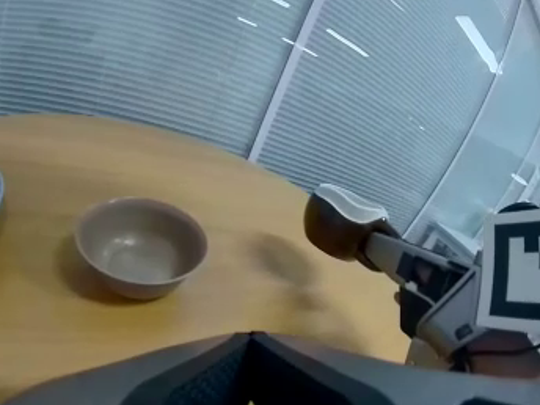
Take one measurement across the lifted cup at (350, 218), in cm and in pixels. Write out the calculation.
Actual size ≈ 7.3 cm
Edge pixels: (333, 257), (361, 197)
Size in the image = sqrt((361 - 333)^2 + (257 - 197)^2) = 66 px
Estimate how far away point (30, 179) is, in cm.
24.8
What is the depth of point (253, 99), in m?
0.70
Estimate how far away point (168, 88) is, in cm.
63.2
